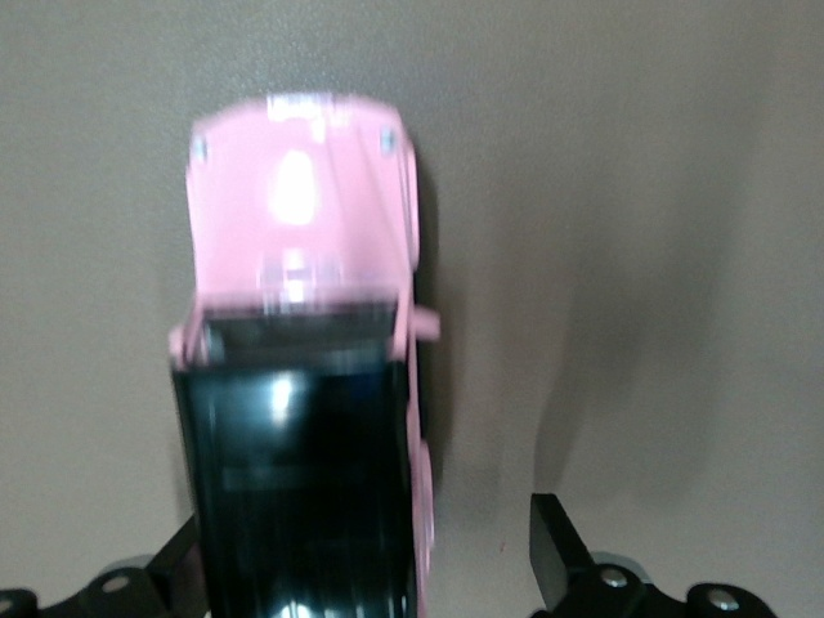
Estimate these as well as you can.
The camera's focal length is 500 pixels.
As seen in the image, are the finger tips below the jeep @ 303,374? Yes
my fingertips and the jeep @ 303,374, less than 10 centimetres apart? Yes
